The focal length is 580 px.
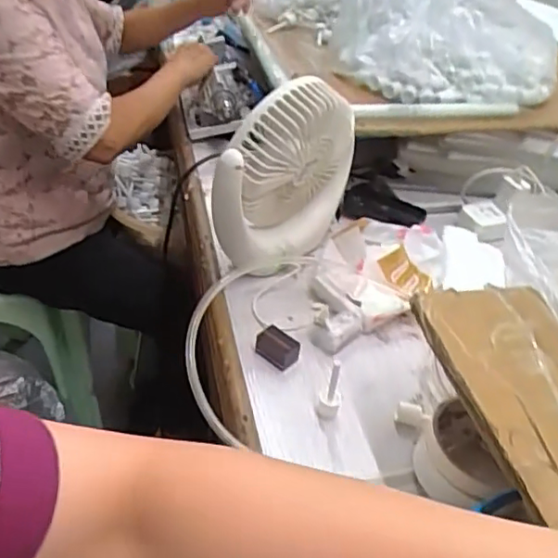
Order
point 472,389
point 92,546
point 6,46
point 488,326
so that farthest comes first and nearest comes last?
1. point 6,46
2. point 488,326
3. point 472,389
4. point 92,546

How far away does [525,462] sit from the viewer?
1.107 feet

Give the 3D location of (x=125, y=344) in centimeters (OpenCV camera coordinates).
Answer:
(-27.1, 11.5, 104.6)

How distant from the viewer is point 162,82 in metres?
0.961

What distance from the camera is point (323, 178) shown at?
67.6 cm

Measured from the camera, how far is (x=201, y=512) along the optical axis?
0.826 feet

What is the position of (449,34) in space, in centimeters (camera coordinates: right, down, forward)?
(24.4, -35.0, 81.8)

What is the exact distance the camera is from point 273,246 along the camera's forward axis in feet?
2.171

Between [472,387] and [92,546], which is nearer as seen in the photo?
[92,546]

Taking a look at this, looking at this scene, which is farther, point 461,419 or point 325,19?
point 325,19

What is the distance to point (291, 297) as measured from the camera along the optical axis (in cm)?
66.3

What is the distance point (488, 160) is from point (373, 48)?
0.244m

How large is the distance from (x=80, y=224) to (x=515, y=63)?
0.705 metres

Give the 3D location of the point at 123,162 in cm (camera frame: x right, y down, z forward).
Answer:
(-28.9, -21.7, 108.4)

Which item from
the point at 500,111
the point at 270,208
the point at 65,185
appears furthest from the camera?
the point at 65,185

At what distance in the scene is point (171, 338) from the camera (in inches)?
40.05

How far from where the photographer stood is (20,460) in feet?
0.756

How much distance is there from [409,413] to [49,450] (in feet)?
1.190

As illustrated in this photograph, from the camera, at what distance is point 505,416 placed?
365 mm

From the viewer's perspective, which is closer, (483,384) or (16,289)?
(483,384)

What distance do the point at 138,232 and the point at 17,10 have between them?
1.367 feet

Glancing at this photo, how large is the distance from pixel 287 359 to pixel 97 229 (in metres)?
0.563

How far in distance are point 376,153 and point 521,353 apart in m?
0.562
